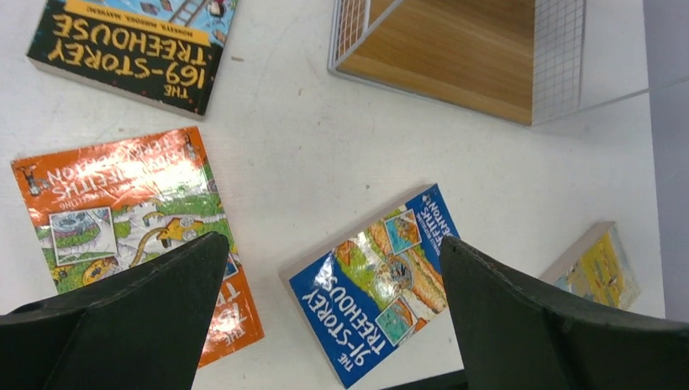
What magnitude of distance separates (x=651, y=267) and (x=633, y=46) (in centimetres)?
38.3

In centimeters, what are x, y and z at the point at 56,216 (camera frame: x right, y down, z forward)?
(-21.2, 1.6, 26.4)

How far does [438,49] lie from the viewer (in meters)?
0.44

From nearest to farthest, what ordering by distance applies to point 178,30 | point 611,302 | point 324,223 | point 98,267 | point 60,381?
point 60,381, point 98,267, point 178,30, point 324,223, point 611,302

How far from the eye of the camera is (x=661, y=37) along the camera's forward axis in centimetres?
66.1

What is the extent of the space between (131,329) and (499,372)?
9.0cm

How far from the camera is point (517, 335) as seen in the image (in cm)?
8.2

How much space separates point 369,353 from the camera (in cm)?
36.3

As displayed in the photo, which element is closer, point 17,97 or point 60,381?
point 60,381

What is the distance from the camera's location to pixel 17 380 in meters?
0.06

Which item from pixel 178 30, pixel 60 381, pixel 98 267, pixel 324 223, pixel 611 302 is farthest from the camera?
pixel 611 302

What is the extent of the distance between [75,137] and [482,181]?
0.44 m

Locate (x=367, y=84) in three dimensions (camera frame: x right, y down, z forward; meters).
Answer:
(0.026, -0.125, 0.412)

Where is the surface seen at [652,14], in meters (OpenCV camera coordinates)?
(0.575, -0.336, 0.677)

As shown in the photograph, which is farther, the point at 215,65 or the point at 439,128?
the point at 439,128

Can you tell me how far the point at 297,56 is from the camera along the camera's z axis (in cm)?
38.0

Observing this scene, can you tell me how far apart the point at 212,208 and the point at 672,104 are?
0.79m

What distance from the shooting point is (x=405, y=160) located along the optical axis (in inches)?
16.75

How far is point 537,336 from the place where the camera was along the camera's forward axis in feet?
0.24

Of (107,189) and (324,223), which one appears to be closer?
(107,189)

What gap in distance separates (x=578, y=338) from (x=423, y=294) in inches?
13.66

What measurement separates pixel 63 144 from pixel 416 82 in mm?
351

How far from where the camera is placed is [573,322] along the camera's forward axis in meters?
0.06
